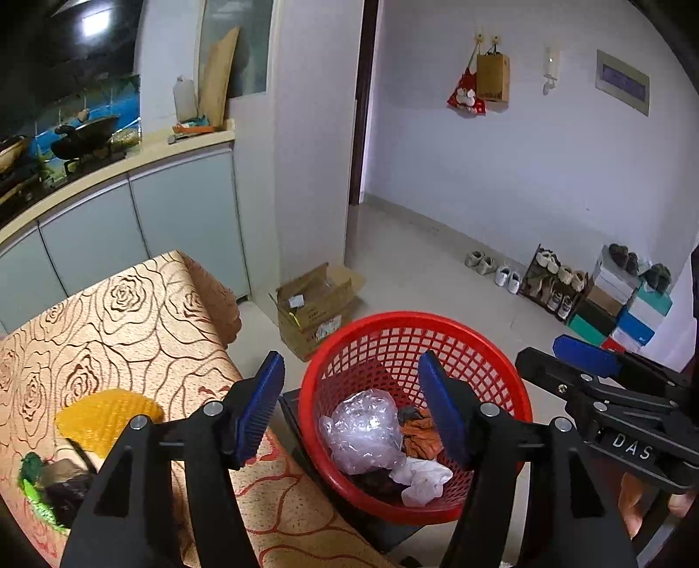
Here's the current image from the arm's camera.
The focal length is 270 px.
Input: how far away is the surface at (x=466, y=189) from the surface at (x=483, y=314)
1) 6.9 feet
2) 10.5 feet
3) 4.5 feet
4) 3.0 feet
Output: 4)
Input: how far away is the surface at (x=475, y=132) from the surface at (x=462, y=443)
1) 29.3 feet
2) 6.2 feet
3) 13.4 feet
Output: 2)
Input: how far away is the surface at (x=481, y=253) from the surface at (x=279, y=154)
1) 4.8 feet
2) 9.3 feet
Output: 1)
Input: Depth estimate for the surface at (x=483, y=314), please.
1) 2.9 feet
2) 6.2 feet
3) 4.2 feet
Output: 3)
